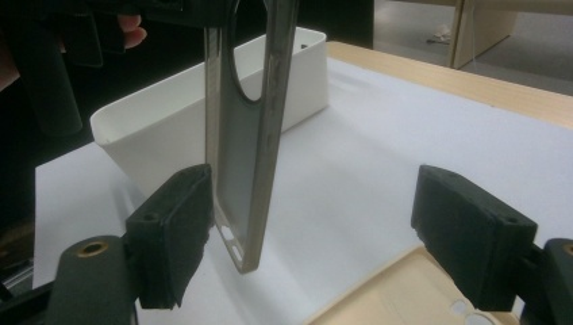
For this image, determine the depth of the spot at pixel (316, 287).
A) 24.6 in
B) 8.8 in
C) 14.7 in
B) 8.8 in
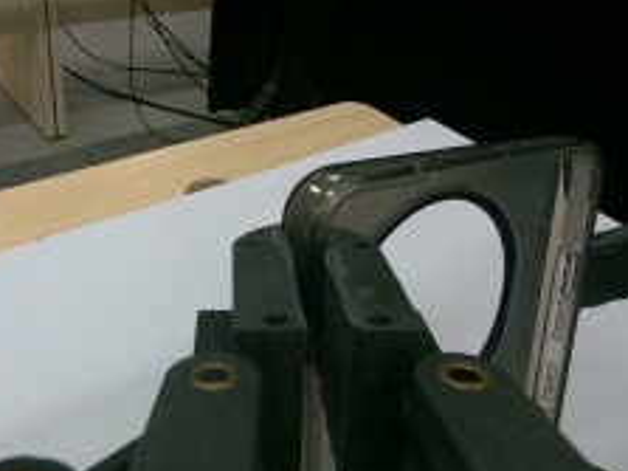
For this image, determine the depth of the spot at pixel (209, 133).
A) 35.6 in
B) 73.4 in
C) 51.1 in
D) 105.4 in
B) 73.4 in
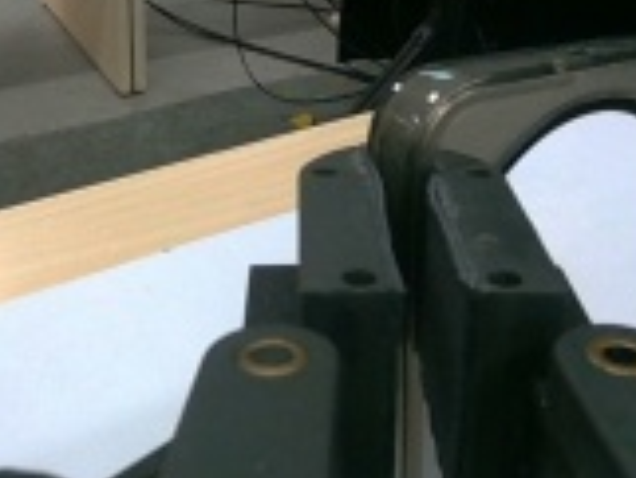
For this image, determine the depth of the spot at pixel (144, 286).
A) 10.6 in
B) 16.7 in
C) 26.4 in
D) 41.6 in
B) 16.7 in
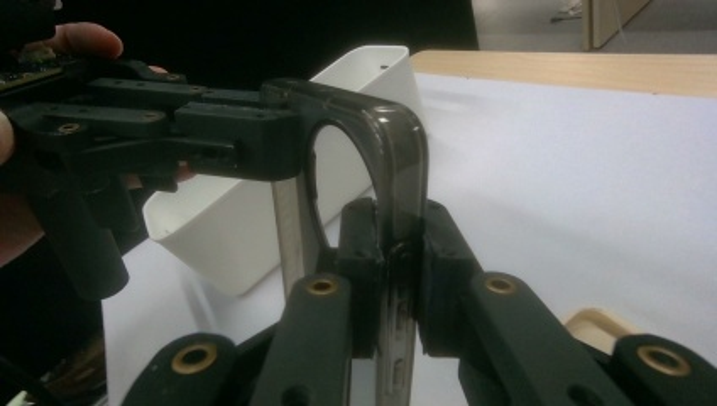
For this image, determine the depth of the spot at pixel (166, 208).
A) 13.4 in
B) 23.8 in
A) 13.4 in
